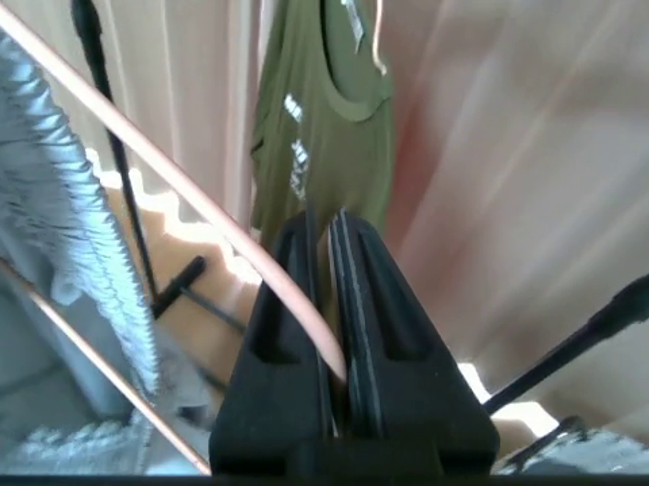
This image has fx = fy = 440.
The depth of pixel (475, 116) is 23.7 inches.
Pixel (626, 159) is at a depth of 22.3 inches.
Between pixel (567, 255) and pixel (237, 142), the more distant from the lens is pixel (237, 142).
